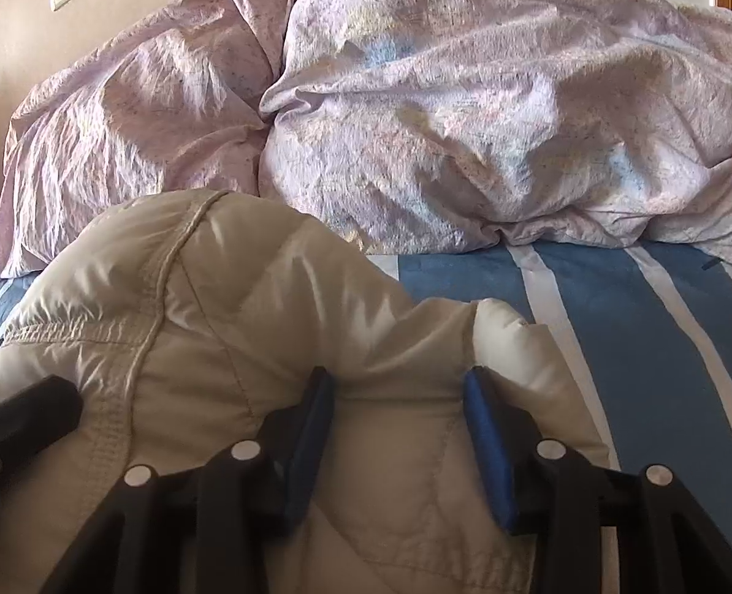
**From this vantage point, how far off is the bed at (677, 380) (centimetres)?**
The bed at (677, 380) sits about 19.1 centimetres away.

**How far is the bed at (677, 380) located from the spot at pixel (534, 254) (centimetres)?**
approx 17.3 centimetres

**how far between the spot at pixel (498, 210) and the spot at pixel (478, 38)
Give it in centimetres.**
I get 15.5 centimetres.

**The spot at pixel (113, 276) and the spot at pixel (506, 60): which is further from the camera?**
That would be the spot at pixel (506, 60).

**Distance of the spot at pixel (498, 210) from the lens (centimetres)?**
Somewhere near 31.2 centimetres.

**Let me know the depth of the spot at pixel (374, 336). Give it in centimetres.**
That's 12.1 centimetres.

